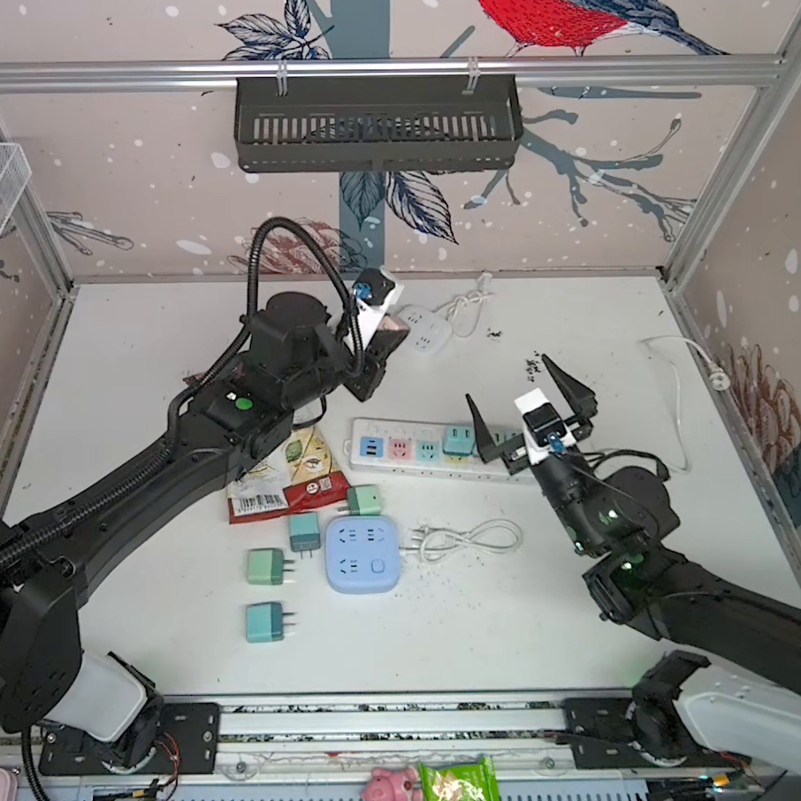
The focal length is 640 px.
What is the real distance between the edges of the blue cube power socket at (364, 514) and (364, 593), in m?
0.101
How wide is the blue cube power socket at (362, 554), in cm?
10.6
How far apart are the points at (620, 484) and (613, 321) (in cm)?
63.4
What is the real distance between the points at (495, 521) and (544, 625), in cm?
14.6
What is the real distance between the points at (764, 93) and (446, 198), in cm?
49.7
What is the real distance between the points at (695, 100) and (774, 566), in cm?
69.5
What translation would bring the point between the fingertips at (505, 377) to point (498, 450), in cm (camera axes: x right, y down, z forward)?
-2.4, 7.4, -6.0
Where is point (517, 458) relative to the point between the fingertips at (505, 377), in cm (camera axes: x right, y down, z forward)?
-0.3, 8.3, -6.1
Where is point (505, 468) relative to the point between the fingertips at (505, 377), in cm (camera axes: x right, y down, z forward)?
-1.5, 9.4, -5.6
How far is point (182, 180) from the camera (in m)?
1.122
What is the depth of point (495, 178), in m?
1.124
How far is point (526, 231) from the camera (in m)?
1.206
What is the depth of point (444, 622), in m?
0.838
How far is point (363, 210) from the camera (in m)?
1.177
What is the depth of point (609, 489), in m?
0.595
